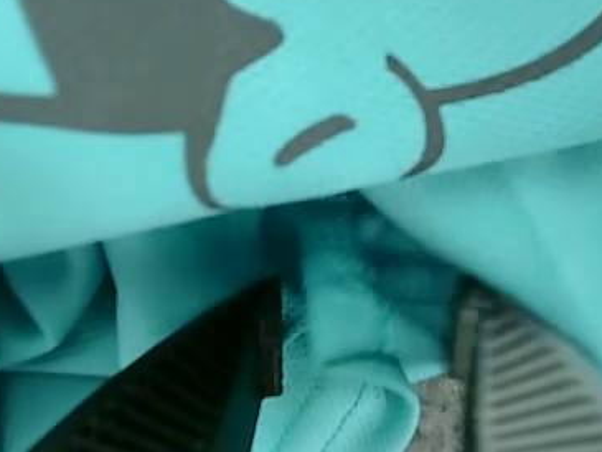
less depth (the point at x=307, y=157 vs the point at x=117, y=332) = the point at x=307, y=157
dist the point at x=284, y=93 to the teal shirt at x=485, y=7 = 23 mm
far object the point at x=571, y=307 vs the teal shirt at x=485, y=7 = the point at x=571, y=307
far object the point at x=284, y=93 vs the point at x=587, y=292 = the point at x=587, y=292
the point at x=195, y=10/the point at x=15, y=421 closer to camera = the point at x=195, y=10
